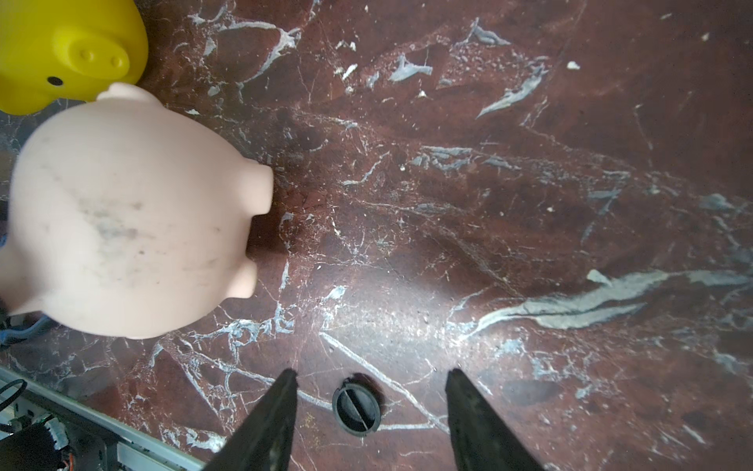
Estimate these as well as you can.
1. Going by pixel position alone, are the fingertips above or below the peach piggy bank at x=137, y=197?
Below.
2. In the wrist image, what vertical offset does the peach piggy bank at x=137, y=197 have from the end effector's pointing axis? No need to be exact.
Up 5 centimeters.
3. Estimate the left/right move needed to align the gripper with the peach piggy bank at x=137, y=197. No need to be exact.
Left 10 centimeters.
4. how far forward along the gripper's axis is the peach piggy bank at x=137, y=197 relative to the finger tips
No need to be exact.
Approximately 4 centimeters.
